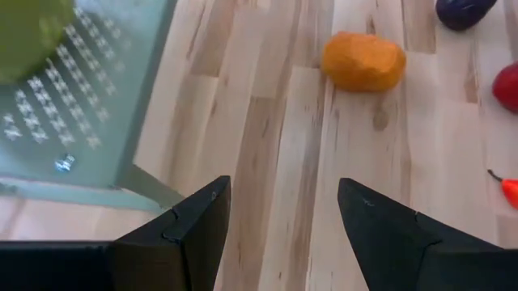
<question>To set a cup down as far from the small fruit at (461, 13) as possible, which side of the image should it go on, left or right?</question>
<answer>left</answer>
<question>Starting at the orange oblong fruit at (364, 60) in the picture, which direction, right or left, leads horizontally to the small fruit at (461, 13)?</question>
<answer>right</answer>
